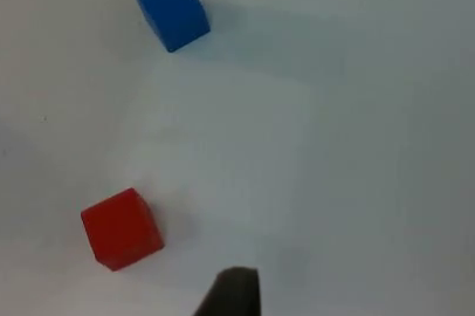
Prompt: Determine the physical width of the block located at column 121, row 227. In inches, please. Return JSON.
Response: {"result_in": 1.3}

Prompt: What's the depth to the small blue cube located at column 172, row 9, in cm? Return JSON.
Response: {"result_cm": 40.1}

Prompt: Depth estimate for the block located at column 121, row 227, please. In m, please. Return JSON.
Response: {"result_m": 0.360}

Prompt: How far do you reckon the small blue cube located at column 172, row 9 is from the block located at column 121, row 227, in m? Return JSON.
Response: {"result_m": 0.125}

